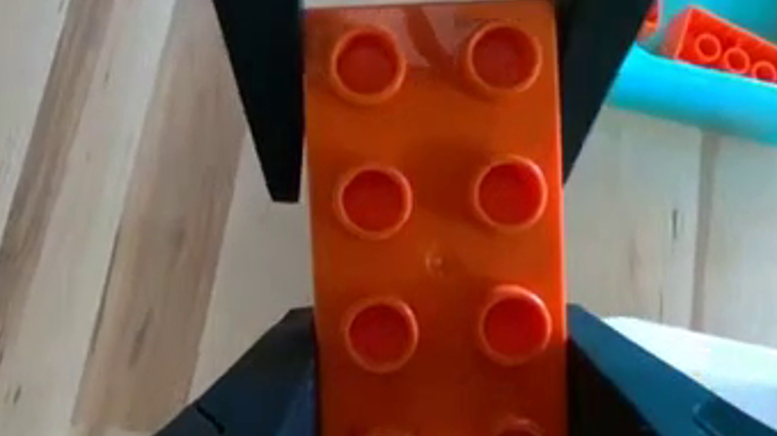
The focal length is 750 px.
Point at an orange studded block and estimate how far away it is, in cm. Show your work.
Position in the image: (432, 74)
Edges: (315, 259), (560, 250)
Span in the image = √((560 - 315)² + (259 - 250)²) = 245 px
True span ≈ 3.0 cm
Distance = focal length · true span / span in the image = 750 · 3.0 / 245 = 9.2 cm
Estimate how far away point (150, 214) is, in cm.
31.6
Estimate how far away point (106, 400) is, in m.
0.298
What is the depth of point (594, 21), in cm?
10.0
